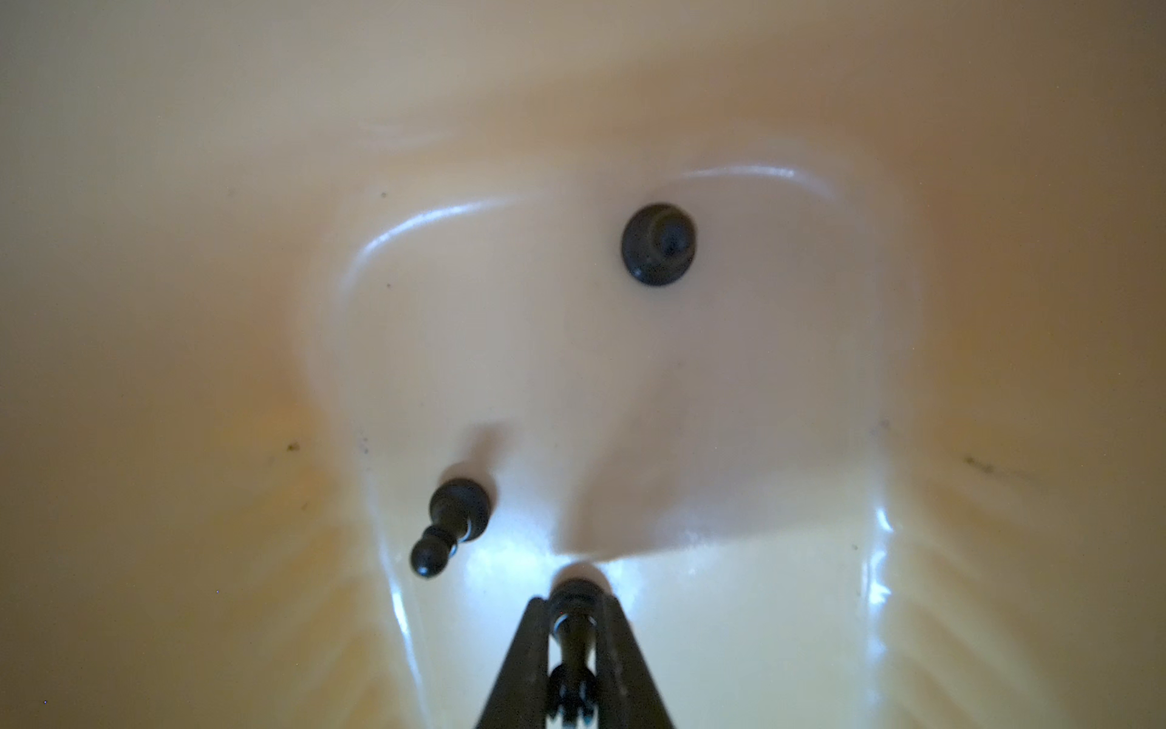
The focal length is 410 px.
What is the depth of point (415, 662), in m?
0.12
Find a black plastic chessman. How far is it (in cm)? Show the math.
Position in the image: (459, 505)
Edges: (435, 575), (470, 480)
Apparent size = sqrt((470 - 435)^2 + (575 - 480)^2) = 101 px
Actual size ≈ 2.3 cm
Depth = focal length * actual size / apparent size = 410 * 2.3 / 101 = 9.3 cm
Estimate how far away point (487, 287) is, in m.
0.09
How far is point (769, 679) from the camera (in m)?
0.11
